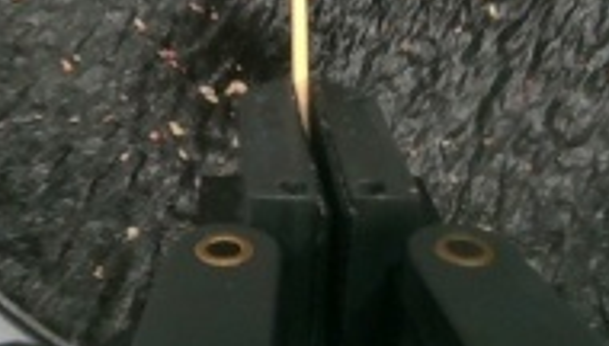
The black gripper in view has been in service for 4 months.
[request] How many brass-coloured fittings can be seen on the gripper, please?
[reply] Two
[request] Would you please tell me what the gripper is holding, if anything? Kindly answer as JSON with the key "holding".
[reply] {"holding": "thin yellowish stick"}
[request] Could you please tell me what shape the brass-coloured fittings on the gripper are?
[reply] Round, like rings
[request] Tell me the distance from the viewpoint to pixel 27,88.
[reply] around 12.4 cm
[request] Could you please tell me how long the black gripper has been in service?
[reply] 4 months
